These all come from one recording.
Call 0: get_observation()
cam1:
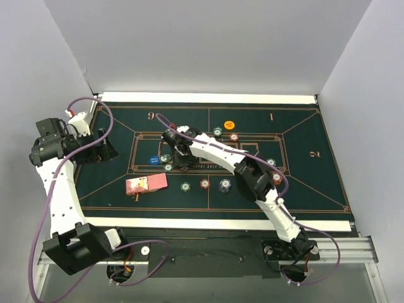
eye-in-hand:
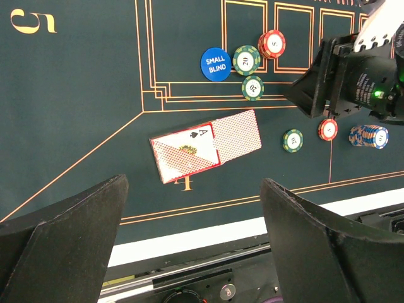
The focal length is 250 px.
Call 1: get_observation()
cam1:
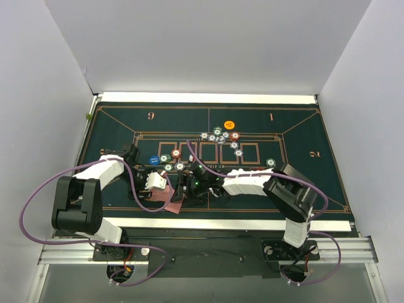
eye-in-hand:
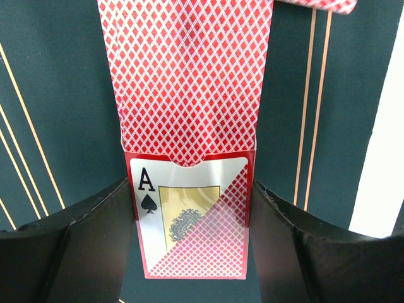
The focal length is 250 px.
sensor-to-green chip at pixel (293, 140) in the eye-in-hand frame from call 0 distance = 429 mm
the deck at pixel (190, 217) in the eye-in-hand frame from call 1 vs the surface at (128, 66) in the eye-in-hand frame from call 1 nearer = the surface at (128, 66) in the eye-in-hand frame from call 1
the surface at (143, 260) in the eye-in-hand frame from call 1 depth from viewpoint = 145 mm
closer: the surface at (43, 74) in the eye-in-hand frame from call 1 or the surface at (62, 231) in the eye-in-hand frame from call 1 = the surface at (62, 231) in the eye-in-hand frame from call 1
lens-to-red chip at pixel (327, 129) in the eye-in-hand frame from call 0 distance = 452 mm
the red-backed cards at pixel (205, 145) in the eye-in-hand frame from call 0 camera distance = 358 mm
